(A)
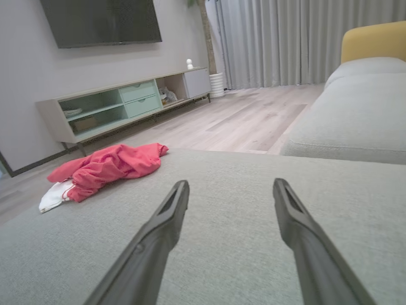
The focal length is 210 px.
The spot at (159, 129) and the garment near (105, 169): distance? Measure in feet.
Somewhere around 6.5 ft.
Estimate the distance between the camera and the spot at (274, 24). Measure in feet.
It's roughly 10.6 ft from the lens.
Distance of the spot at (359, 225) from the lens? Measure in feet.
I'd estimate 0.6 ft.
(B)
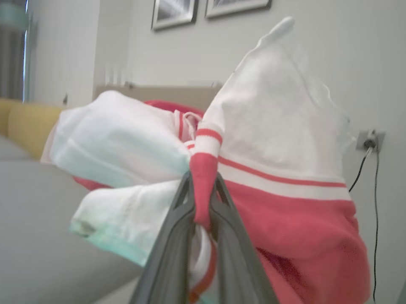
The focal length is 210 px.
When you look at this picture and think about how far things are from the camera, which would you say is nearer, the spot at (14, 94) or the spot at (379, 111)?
the spot at (379, 111)
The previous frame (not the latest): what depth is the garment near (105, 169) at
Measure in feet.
Approximately 1.3 ft.
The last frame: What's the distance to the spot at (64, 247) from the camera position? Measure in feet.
It's about 1.6 ft away.
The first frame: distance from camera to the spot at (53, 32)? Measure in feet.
Roughly 6.2 ft.
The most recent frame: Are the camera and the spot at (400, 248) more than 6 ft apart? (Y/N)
N
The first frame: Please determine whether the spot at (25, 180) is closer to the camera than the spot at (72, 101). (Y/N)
Y
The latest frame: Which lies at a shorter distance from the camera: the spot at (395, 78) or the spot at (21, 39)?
The spot at (395, 78) is the nearer one.
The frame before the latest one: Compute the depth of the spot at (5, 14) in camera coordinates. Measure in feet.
5.6 ft.
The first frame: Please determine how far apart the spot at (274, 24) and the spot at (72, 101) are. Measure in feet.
Estimated: 9.7 ft.
